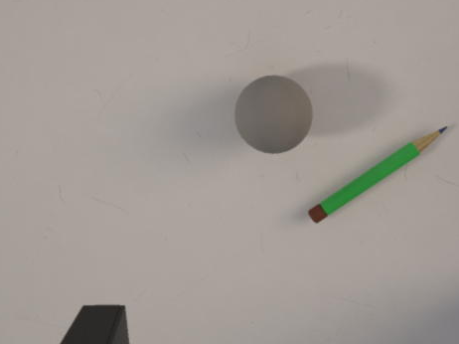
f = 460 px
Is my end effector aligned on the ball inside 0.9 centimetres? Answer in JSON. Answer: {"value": false}
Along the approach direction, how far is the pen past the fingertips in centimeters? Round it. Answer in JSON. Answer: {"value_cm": 15}
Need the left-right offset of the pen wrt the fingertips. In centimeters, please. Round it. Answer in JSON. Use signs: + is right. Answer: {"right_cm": 6}
